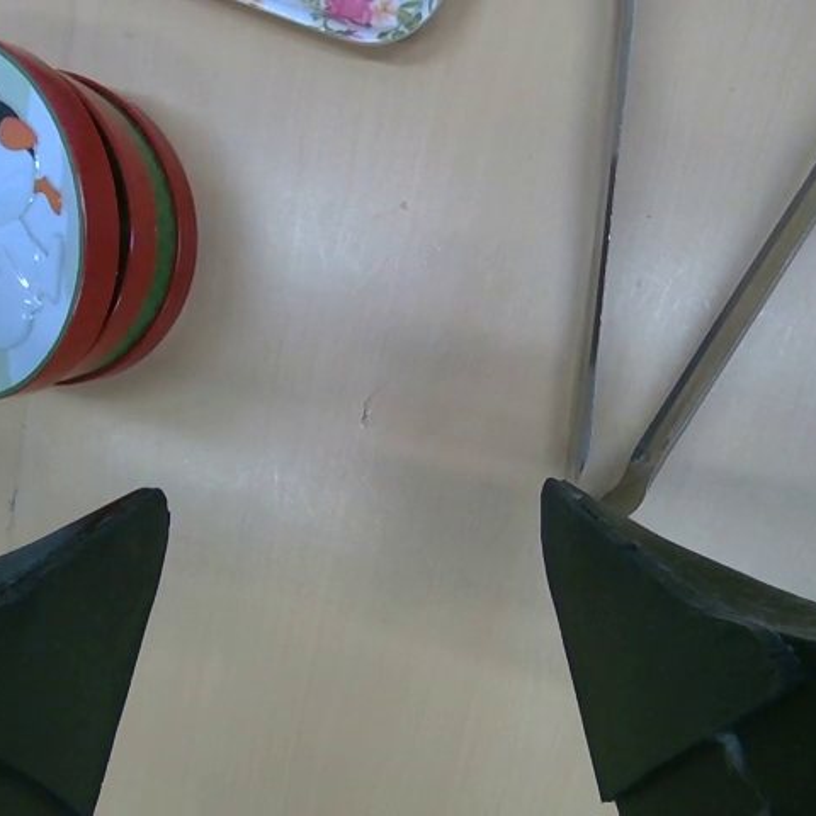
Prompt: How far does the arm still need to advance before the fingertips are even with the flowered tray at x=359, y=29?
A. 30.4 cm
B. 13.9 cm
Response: B.

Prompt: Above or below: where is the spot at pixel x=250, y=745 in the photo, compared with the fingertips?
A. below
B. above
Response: A.

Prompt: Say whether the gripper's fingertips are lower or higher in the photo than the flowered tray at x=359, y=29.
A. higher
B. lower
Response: B.

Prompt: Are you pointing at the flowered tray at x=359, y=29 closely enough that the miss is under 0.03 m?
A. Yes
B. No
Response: B.

